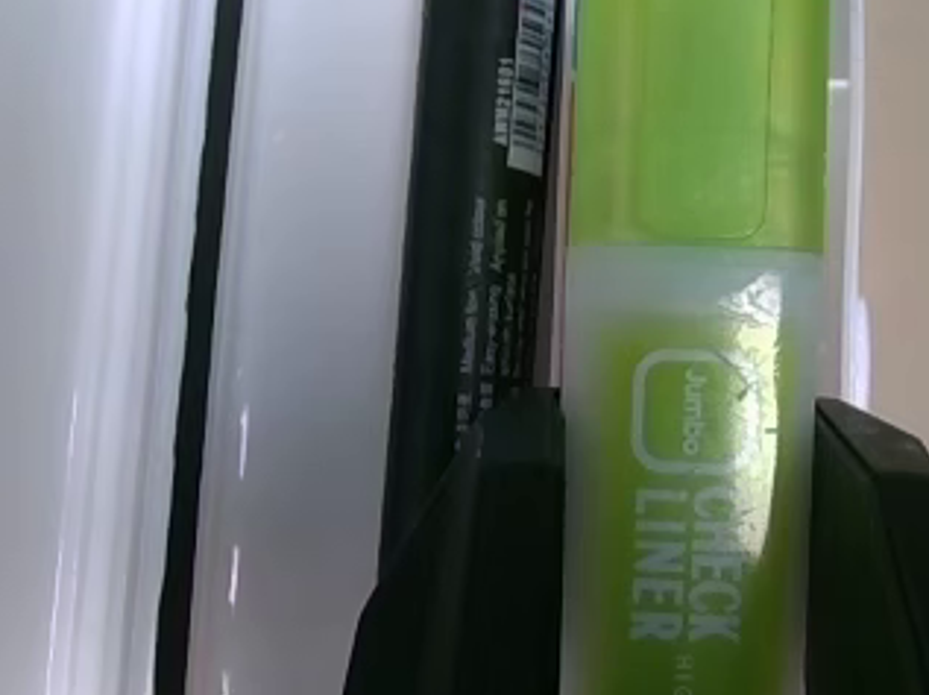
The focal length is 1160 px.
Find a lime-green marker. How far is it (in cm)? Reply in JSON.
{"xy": [693, 215], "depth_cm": 10.6}
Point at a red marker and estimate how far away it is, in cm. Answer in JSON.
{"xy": [485, 121], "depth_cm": 14.5}
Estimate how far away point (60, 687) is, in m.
0.137
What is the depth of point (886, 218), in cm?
15.9
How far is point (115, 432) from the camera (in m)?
0.144
